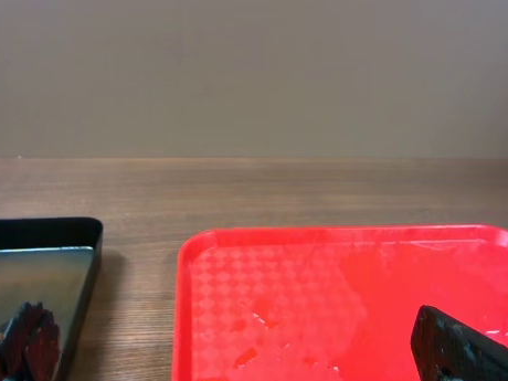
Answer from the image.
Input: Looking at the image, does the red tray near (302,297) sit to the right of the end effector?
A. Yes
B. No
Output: A
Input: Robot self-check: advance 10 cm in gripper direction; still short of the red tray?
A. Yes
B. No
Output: A
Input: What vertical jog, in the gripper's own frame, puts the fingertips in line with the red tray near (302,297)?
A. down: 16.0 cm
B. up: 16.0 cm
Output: A
